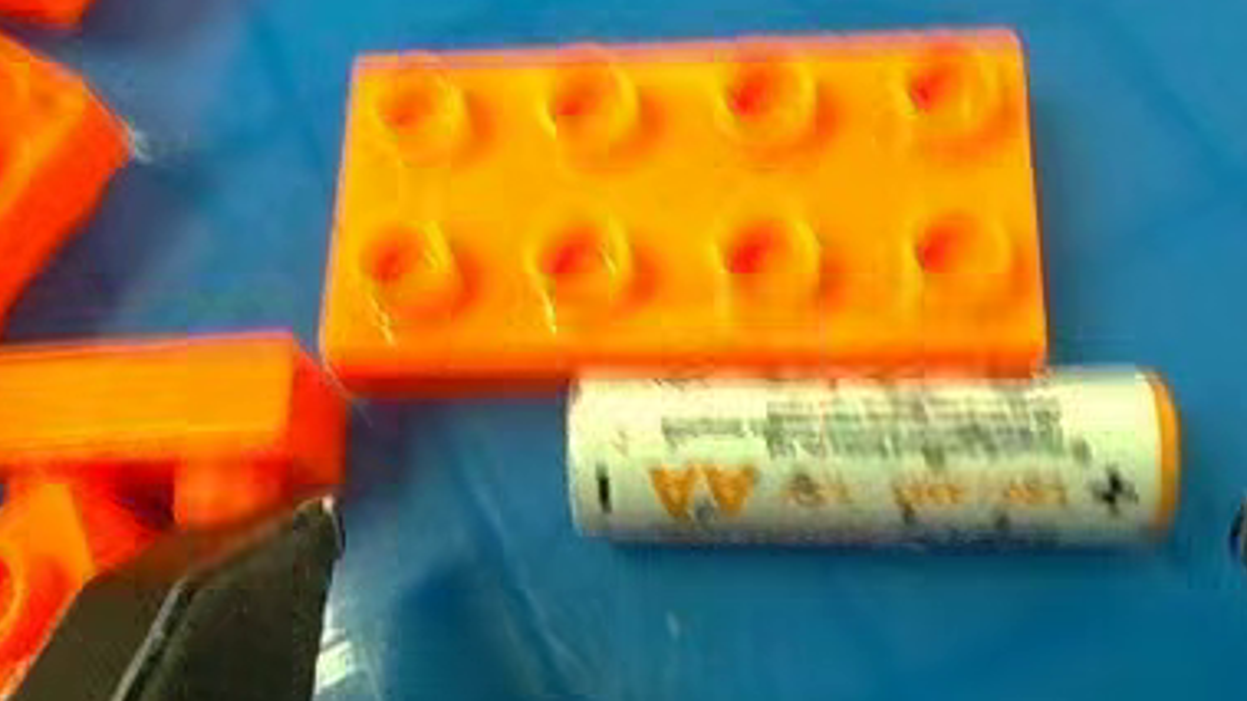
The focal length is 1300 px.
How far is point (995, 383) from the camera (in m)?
0.11
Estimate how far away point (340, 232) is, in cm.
12.0
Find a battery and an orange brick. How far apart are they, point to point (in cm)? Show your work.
Battery: at (876, 455), depth ~ 10.6 cm
Orange brick: at (689, 205), depth ~ 11.7 cm
Offset across the image ~ 2.7 cm
Depth offset = 11.7 - 10.6 = 1.1 cm
Total distance = sqrt(offset across the image**2 + depth offset**2) = sqrt(2.7**2 + 1.1**2) = 2.9 cm
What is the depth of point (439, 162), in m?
0.12
